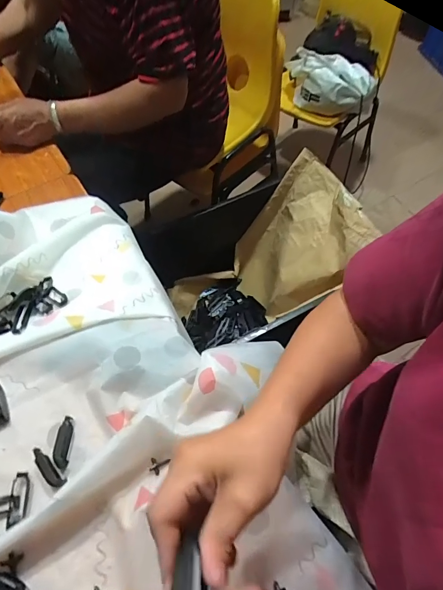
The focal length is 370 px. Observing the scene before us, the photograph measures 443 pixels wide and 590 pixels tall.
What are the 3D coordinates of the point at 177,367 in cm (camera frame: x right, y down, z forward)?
(-5.5, 9.0, 45.9)

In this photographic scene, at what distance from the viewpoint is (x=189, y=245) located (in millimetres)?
1163

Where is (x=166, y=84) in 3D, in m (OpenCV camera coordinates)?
(-0.100, -0.379, 0.661)

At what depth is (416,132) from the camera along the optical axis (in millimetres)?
1472

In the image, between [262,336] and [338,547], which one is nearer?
[338,547]

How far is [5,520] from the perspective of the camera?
1.262ft

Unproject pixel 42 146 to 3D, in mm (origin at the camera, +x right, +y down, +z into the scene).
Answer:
(-359, -297, 729)

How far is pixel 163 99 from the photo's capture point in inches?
26.81

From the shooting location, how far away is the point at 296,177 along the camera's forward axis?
1.013m

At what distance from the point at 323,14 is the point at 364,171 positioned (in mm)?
513

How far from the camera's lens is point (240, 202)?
3.350 ft

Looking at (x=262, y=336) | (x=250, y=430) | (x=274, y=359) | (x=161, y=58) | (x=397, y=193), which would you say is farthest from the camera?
(x=397, y=193)

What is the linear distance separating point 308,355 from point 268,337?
46.0cm

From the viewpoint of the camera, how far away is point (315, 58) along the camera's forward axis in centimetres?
108.5

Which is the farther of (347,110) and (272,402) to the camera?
(347,110)

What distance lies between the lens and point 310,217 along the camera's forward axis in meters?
0.976

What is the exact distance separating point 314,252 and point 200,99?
17.97 inches

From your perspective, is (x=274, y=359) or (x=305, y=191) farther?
(x=305, y=191)

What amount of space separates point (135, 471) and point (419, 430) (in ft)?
0.923

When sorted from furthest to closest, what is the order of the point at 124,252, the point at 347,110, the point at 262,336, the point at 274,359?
the point at 347,110
the point at 262,336
the point at 124,252
the point at 274,359

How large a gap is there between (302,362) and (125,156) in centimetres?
68.1

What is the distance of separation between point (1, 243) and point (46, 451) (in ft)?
0.935

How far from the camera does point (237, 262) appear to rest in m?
1.157
